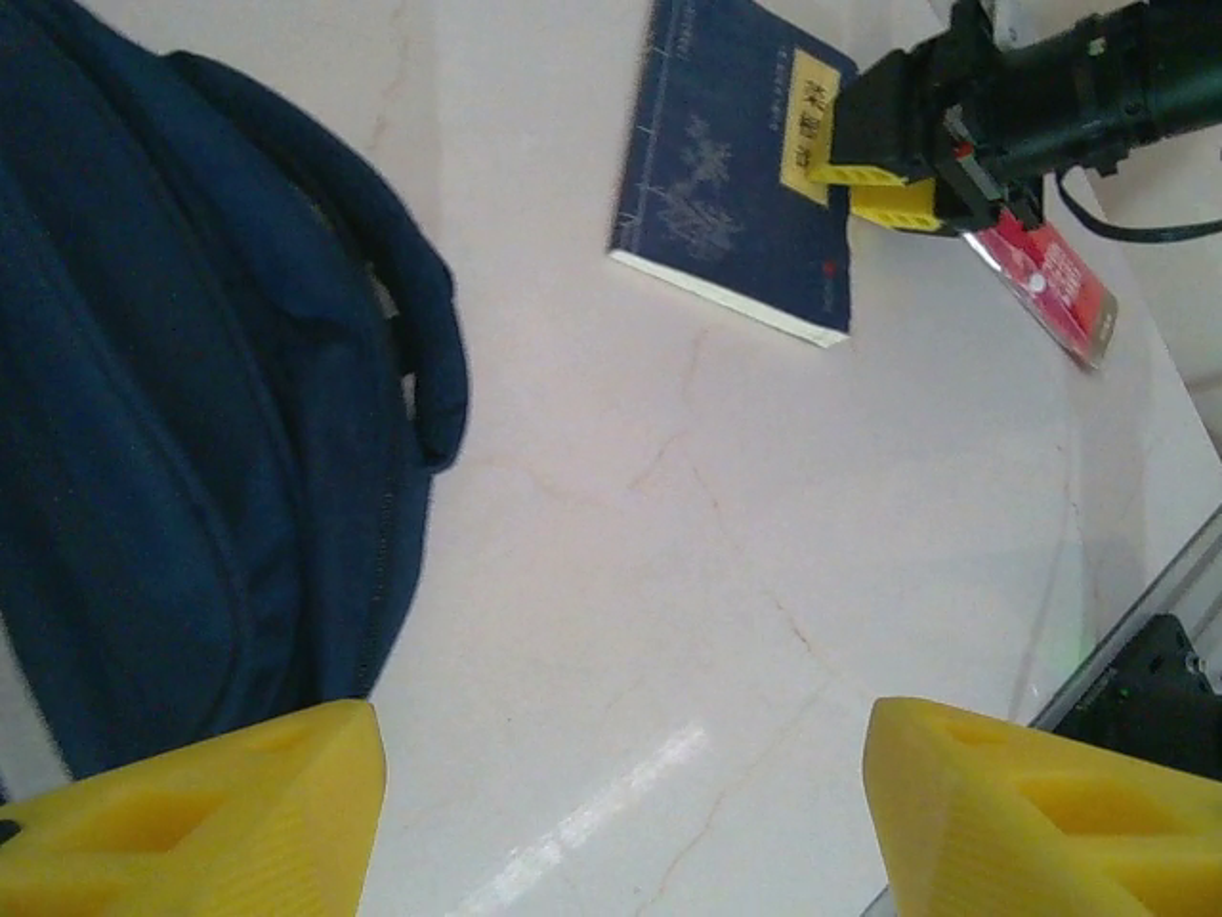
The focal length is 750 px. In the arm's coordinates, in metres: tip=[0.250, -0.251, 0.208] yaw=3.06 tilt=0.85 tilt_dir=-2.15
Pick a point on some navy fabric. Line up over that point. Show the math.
Navy fabric: pixel (218, 459)
Going straight down, the gripper lands at: (358, 696)
Offset right in the picture ≈ -0.051 m
Offset up in the picture ≈ 0.060 m
Picture right, in the arm's axes = (cos(yaw), sin(yaw)) = (cos(3.06), sin(3.06)) = (-0.997, 0.082)
Picture up, in the arm's axes = (-sin(yaw), cos(yaw)) = (-0.082, -0.997)
Move = offset right × picture right + offset up × picture up = -0.051 × (-0.997, 0.082) + 0.060 × (-0.082, -0.997) = (0.046, -0.064) m
New position = tip + move = (0.250, -0.251) + (0.046, -0.064) = (0.296, -0.315) m
Length of the move = √(0.046² + (-0.064)²) = 0.079 m
Lined up before the move (within 0.02 m)? 0.079 ≥ 0.02, so no
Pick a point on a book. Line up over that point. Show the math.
Book: pixel (722, 218)
Going straight down, the gripper lands at: (358, 696)
Offset right in the picture ≈ 0.151 m
Offset up in the picture ≈ 0.218 m
Picture right, in the arm's axes = (cos(yaw), sin(yaw)) = (cos(3.06), sin(3.06)) = (-0.997, 0.082)
Picture up, in the arm's axes = (-sin(yaw), cos(yaw)) = (-0.082, -0.997)
Move = offset right × picture right + offset up × picture up = 0.151 × (-0.997, 0.082) + 0.218 × (-0.082, -0.997) = (-0.168, -0.205) m
New position = tip + move = (0.250, -0.251) + (-0.168, -0.205) = (0.082, -0.456) m
Length of the move = √((-0.168)² + (-0.205)²) = 0.265 m
Lined up before the move (within 0.02 m)? 0.265 ≥ 0.02, so no
